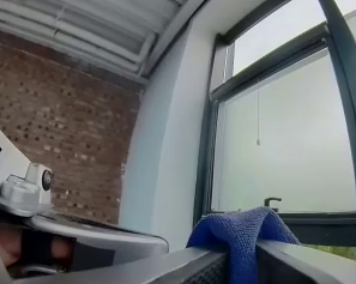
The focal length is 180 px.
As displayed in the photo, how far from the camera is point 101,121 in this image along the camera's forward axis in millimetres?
2289

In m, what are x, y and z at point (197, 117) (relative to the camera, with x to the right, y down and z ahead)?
(0.129, -0.169, 1.277)

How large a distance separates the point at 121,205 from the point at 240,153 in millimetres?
1522

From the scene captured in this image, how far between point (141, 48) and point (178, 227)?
2.099 meters

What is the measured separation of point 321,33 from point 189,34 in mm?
1137

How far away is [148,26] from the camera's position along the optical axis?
85.15 inches

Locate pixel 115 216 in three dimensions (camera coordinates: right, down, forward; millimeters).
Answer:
(-737, 812, 2036)

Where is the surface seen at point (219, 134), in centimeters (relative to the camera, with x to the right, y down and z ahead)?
(27.5, -5.0, 118.8)

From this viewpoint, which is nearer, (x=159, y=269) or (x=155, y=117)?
(x=159, y=269)

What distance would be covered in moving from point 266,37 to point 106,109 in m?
1.989

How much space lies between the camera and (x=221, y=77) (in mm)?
1422

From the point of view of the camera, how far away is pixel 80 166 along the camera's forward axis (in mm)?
2057

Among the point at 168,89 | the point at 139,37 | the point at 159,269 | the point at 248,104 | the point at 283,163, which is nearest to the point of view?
the point at 159,269

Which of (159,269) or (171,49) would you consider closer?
(159,269)

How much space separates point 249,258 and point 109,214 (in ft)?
7.306

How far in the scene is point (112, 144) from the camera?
2267 mm

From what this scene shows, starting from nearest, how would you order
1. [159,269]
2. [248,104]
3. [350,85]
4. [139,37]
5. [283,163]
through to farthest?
[159,269] < [350,85] < [283,163] < [248,104] < [139,37]

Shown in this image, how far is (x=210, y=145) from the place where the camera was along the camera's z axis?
3.782 feet

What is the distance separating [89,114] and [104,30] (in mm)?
1055

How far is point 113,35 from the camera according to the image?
2.250m

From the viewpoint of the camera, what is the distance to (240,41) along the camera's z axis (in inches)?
53.91

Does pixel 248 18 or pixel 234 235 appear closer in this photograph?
pixel 234 235

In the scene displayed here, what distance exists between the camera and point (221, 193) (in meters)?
1.029
